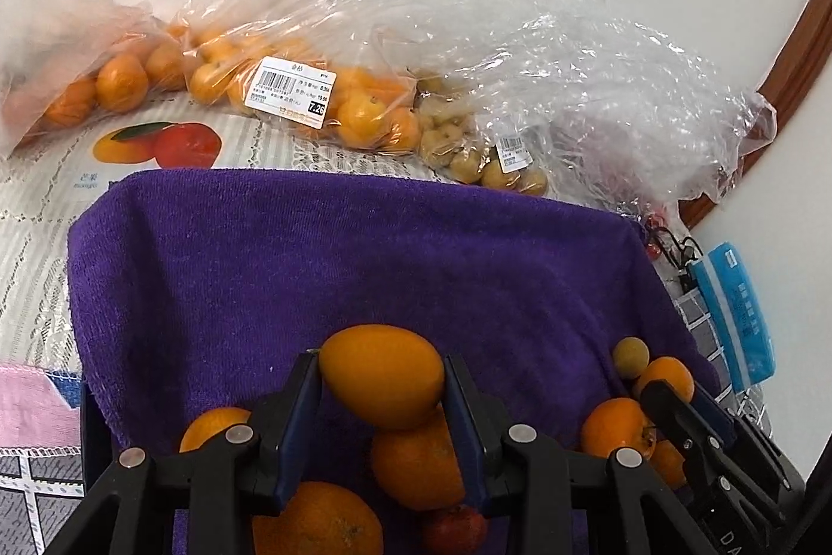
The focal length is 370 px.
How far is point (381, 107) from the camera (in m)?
0.215
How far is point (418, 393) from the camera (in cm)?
10.3
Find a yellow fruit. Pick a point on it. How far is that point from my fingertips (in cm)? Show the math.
Where the fingertips would meet: at (380, 367), depth ≈ 13.1 cm
Yellow fruit: at (384, 372), depth ≈ 10.3 cm
Ahead = object depth - fingertip depth = 10.3 - 13.1 = -2.8 cm
Right of the fingertips ≈ 0.1 cm
Down from the fingertips ≈ -0.6 cm
Distance = √(ahead² + right² + down²) = √((-2.8)² + 0.1² + (-0.6)²) = 2.9 cm
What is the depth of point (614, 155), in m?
0.233
